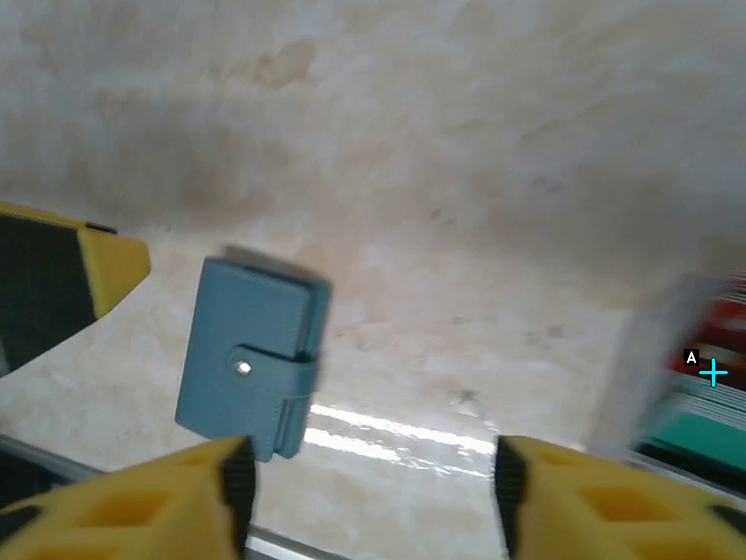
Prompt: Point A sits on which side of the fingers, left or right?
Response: Right.

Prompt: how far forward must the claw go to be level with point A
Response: Approx. 2.1in.

